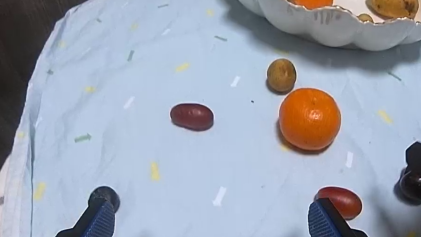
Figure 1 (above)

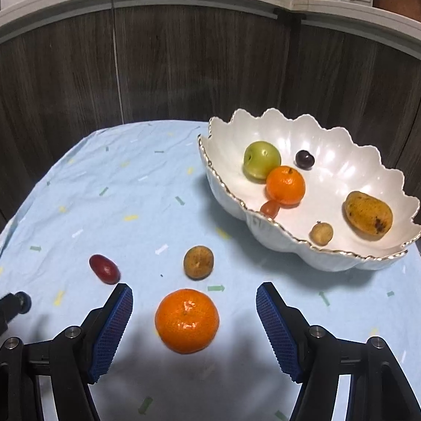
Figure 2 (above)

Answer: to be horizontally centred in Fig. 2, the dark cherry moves left.
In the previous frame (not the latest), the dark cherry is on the right.
